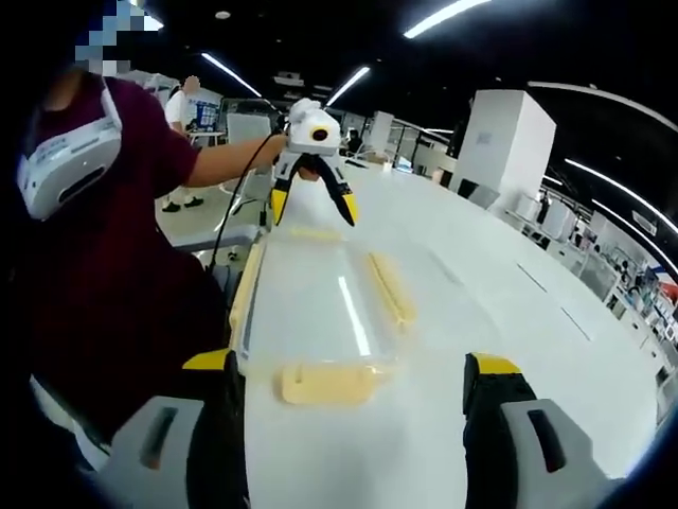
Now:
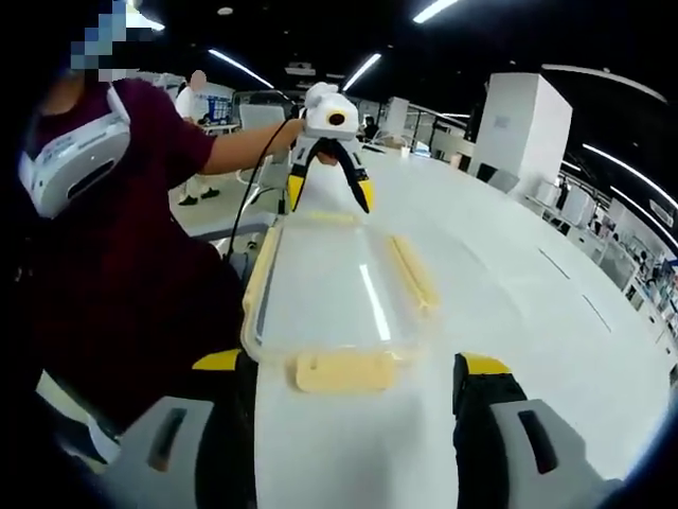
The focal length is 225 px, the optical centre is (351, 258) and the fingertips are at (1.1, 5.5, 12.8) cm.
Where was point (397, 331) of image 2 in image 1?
[376, 346]
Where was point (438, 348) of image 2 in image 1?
[415, 363]
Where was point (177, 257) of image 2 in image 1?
[163, 265]
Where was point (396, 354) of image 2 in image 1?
[376, 369]
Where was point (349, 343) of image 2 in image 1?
[329, 358]
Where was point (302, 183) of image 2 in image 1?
[285, 198]
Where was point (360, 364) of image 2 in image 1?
[342, 377]
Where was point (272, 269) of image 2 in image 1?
[257, 284]
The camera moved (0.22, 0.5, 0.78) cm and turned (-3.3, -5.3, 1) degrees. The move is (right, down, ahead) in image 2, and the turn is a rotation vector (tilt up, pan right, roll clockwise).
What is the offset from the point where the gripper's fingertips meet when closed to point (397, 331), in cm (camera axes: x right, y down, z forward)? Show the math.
Match in image 1: (376, 346)
Lens distortion: small
With the camera's turn undone = (376, 346) rotated by (3.3, 5.3, -1) degrees = (398, 332)
Parallax in x = 398 - 397 = 1 px, too small to triangulate
Estimated depth: about 16.8 cm
Right of the camera: about 3.6 cm
Down from the camera: about 5.7 cm
Offset = (right, down, depth) - fingertips = (3.6, 5.7, 16.8) - (1.1, 5.5, 12.8) = (2.5, 0.2, 4.0) cm
Between the fingers? no
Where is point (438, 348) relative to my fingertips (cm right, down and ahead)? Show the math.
Match in image 1: (415, 363)
Lens distortion: too large to triangulate
Estimated depth: about 15.8 cm
Right of the camera: about 6.8 cm
Down from the camera: about 7.1 cm
Offset = (right, down, depth) - fingertips = (6.8, 7.1, 15.8) - (1.1, 5.5, 12.8) = (5.7, 1.6, 3.0) cm
Between the fingers? no
